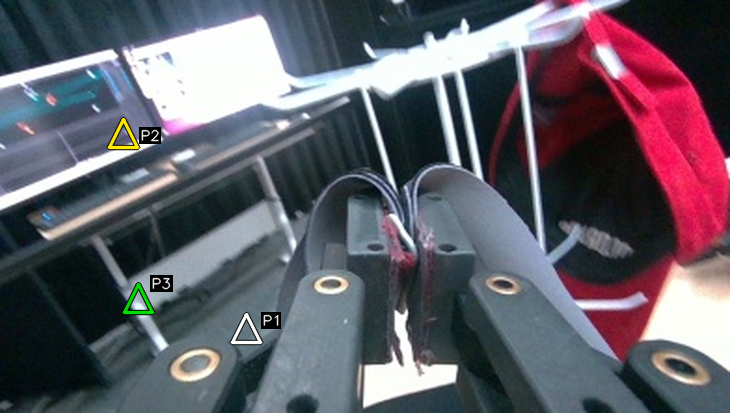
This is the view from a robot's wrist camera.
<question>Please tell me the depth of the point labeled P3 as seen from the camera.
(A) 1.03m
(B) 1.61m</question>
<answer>(B) 1.61m</answer>
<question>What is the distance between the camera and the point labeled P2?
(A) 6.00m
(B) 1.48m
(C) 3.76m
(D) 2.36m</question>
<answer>(B) 1.48m</answer>
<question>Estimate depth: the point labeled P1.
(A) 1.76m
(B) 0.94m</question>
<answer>(A) 1.76m</answer>
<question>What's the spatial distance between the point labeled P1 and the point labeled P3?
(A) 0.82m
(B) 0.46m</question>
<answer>(B) 0.46m</answer>
